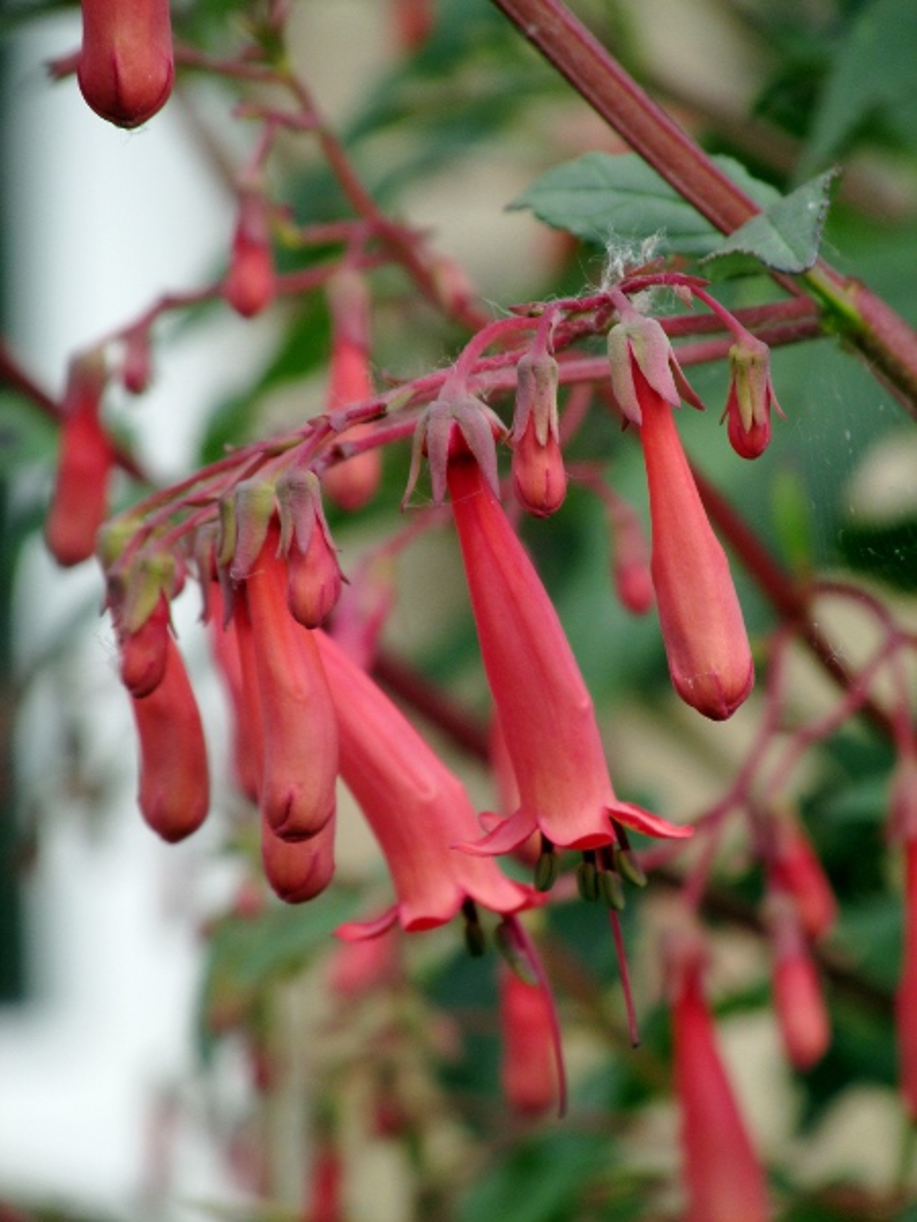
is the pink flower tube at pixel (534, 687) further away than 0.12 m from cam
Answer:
yep
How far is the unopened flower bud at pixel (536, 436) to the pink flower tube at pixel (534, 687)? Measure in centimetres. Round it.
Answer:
about 2 cm
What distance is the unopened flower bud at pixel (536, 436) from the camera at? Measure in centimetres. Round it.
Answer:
about 21 cm
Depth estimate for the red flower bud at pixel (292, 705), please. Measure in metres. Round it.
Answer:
about 0.21 m
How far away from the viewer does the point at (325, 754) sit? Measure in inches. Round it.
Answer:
about 8 in
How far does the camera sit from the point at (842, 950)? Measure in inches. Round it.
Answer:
about 13 in
